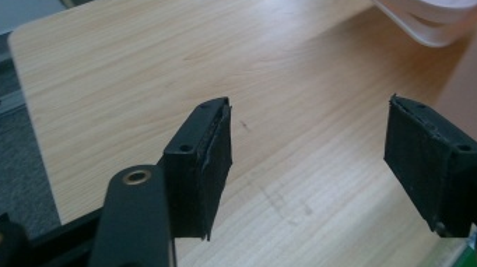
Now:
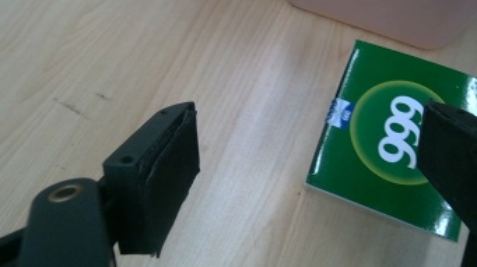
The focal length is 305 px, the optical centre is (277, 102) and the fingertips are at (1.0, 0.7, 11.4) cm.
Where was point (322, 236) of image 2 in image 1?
out of view
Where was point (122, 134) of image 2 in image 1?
[247, 162]
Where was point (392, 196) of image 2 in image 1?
out of view
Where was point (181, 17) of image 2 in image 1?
[331, 97]
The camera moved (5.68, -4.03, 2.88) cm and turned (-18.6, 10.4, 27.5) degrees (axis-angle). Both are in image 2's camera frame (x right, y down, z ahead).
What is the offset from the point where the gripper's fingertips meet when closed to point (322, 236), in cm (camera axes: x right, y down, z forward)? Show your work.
Match in image 1: out of view, so can't triangulate
Depth ≈ 21.5 cm
Right of the camera ≈ 3.2 cm
Down from the camera ≈ 9.6 cm
Offset = (right, down, depth) - fingertips = (3.2, 9.6, 21.5) - (1.0, 0.7, 11.4) = (2.2, 8.9, 10.1) cm
If I closed now, would that point be between the fingertips? no
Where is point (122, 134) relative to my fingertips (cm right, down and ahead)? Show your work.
Match in image 1: (247, 162)
Lens distortion: small
Corrected for the turn = (247, 162) rotated by (18.6, -10.4, -27.5) degrees = (200, 86)
Shift in x = 200 - 122 = 78 px
Pixels from centre = 200 - 277 = -77 px
Depth = (focal length * move right - pixels from centre * move ahead) / shift = (305 * 5.68 - (-77) * 2.88) / 78 = (1732.4 - (-221.76)) / 78 = 1954.16 / 78 = 25.1 cm
Right of the camera = (x - centre x) * depth / focal length = (122 - 277) * 25.1 / 305 = -12.8 cm
Down from the camera = (y - centre y) * depth / focal length = (134 - 102) * 25.1 / 305 = 2.6 cm
Offset = (right, down, depth) - fingertips = (-12.8, 2.6, 25.1) - (1.0, 0.7, 11.4) = (-13.8, 1.9, 13.7) cm
If I closed now, would that point be between the fingertips? no
